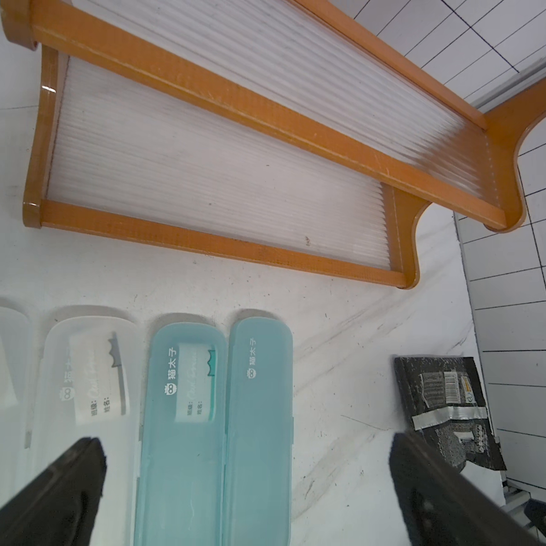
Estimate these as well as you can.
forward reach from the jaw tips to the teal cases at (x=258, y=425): 6in
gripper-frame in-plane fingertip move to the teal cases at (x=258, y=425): Right: 1in and down: 7in
